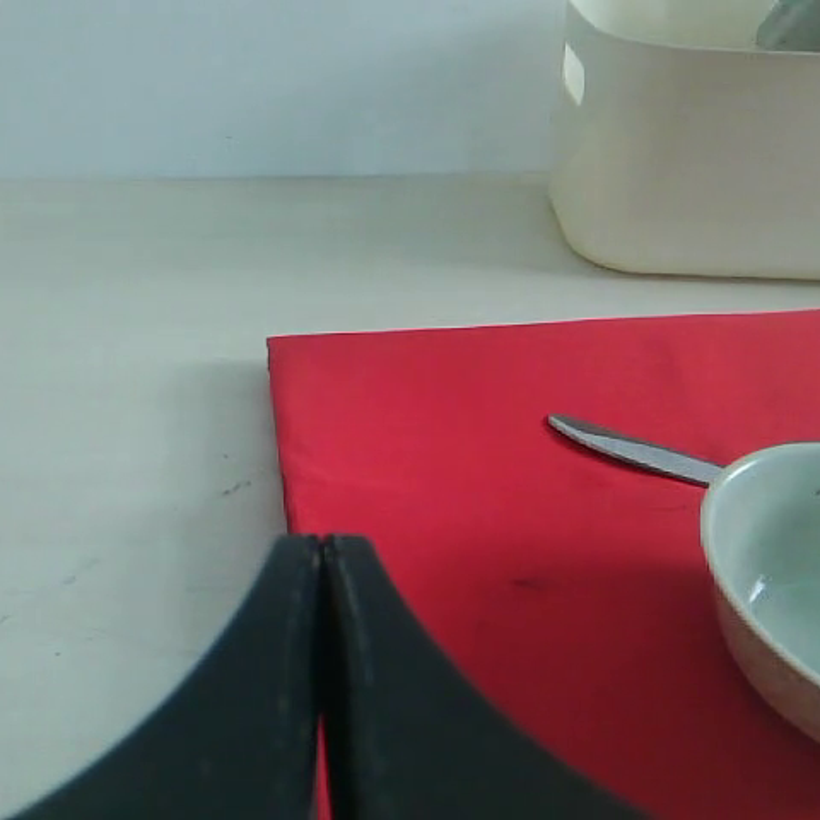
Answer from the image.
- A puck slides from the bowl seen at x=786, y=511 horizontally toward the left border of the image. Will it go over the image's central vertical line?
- yes
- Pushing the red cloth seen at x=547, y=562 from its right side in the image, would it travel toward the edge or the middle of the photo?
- the middle
